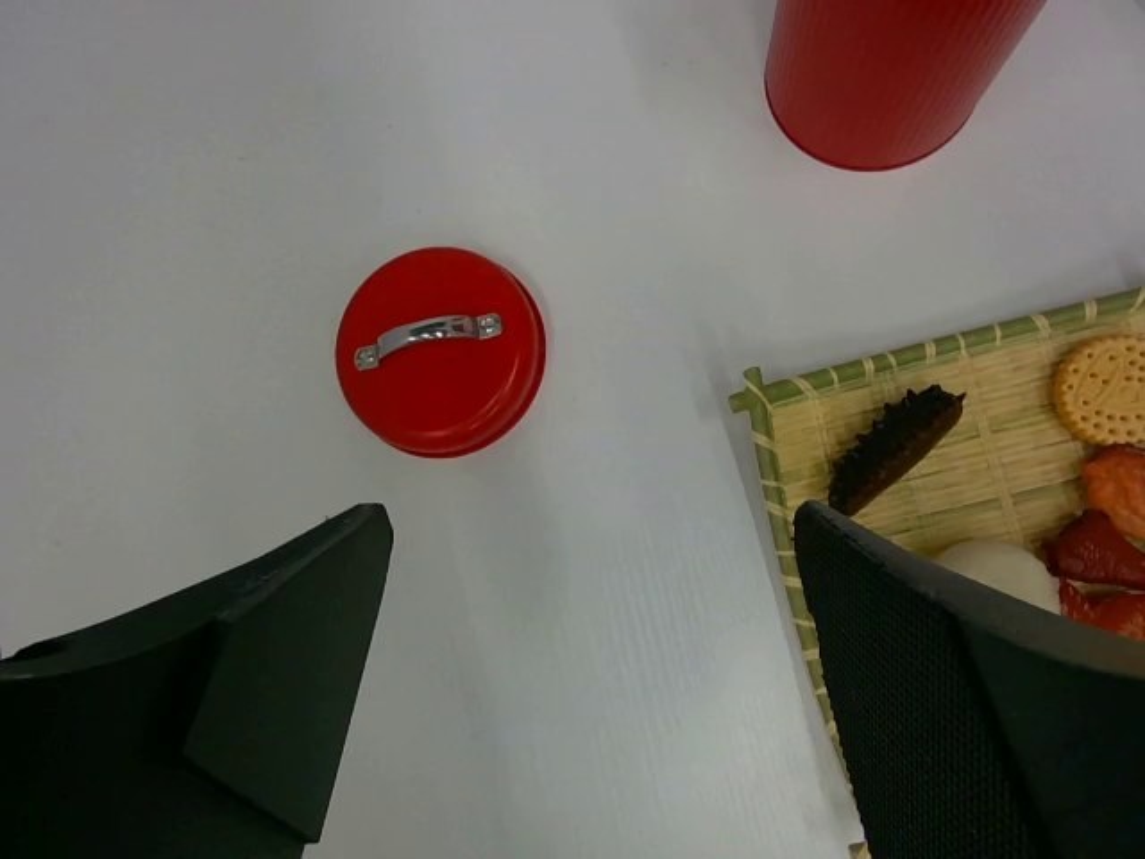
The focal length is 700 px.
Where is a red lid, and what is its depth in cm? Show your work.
Position in the image: (451, 376)
Edge pixels: (368, 425), (514, 278)
Size in the image = √((514 − 368)² + (425 − 278)²) = 207 px
Real size ≈ 10.4 cm
Depth = focal length × real size / size in the image = 700 × 10.4 / 207 = 35.2 cm
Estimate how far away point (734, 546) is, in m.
0.334
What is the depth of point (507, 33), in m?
0.391
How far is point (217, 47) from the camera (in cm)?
42.2
